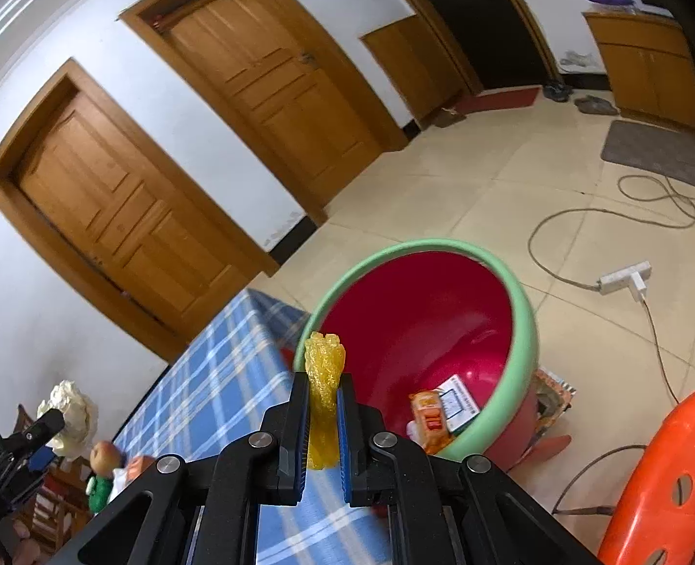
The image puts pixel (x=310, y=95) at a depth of 1.85 m.
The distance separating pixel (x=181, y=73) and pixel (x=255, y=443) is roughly 1.95 m.
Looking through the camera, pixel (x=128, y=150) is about 1.37 m away.
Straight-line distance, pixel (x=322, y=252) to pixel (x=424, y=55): 1.87 m.
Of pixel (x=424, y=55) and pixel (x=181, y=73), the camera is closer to pixel (x=181, y=73).
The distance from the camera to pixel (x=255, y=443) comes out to 0.07 m.
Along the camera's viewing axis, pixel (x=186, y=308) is 1.91 m out.
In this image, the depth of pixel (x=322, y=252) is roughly 1.69 m.
